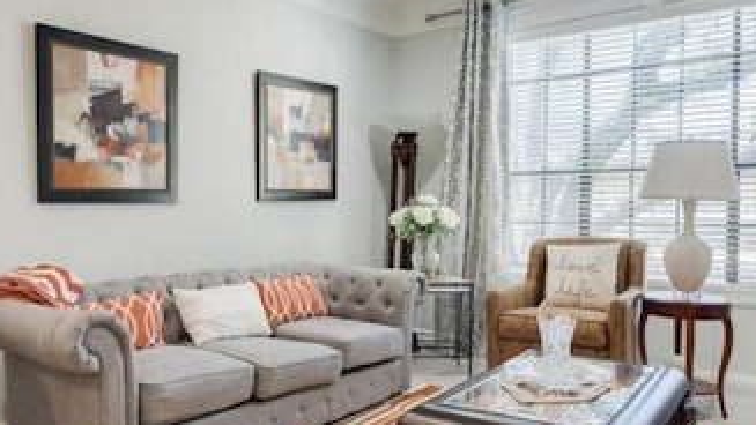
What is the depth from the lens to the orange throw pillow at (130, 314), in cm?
293.4
